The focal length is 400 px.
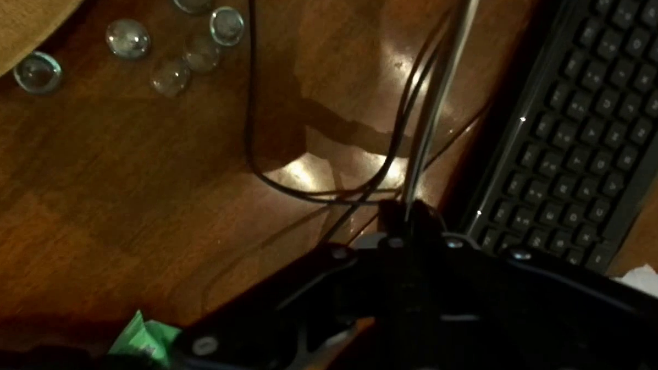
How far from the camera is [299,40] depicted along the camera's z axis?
224 mm

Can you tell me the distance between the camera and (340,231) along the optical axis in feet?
0.843

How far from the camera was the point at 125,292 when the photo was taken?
0.240 metres

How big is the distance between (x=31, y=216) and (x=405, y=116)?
21.9 cm

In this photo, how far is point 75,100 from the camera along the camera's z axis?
0.683 feet

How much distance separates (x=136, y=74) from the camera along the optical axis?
0.692 ft

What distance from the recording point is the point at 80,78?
0.676 ft

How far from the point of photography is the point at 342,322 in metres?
0.123

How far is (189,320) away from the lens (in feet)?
0.829

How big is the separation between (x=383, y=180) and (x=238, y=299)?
16.8 centimetres

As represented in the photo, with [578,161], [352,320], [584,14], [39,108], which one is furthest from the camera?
[578,161]

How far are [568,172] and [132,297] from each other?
283mm

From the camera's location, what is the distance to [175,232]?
237 mm

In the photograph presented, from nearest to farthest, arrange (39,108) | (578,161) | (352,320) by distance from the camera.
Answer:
1. (352,320)
2. (39,108)
3. (578,161)

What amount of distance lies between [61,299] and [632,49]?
0.370 meters

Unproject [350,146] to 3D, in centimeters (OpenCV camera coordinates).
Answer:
(1.3, -2.3, 24.5)

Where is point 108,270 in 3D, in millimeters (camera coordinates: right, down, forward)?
(-129, 50, 235)

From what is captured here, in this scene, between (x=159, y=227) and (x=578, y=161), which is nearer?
(x=159, y=227)

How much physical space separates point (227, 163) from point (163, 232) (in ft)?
0.183

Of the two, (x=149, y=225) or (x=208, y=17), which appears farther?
(x=149, y=225)

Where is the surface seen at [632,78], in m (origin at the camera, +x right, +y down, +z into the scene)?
(0.189, -0.066, 0.252)

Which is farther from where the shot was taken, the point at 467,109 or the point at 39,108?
the point at 467,109

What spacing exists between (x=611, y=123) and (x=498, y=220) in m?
0.096
